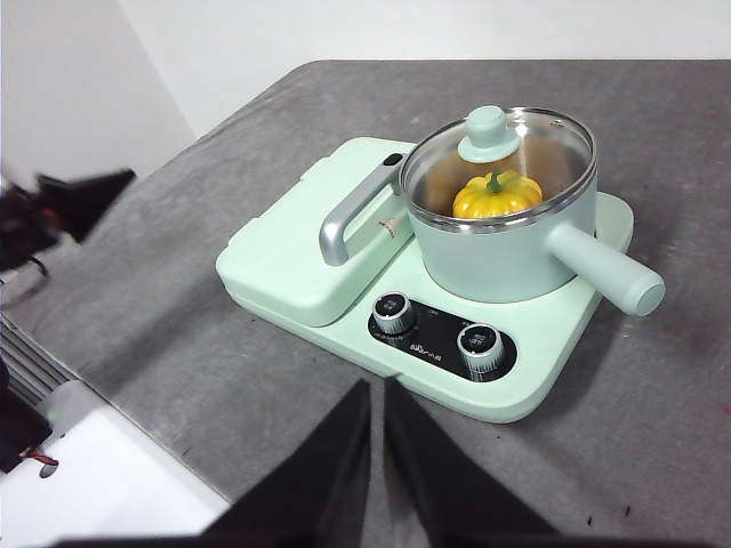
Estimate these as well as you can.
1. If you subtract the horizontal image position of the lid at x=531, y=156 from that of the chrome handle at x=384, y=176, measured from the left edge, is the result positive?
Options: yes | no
no
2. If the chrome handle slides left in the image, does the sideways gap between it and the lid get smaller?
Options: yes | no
no
